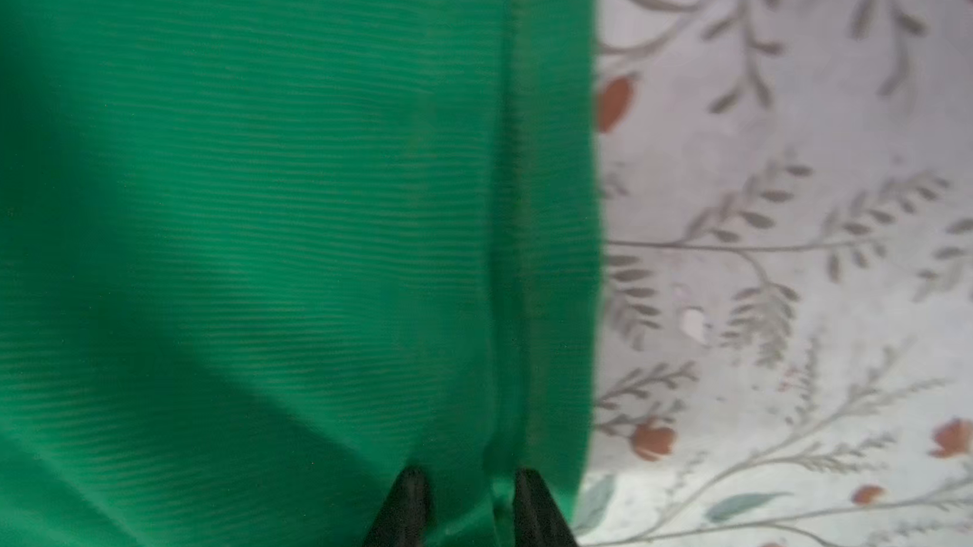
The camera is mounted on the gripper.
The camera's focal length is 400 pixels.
finger-to-green fabric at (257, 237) gap: 72 mm
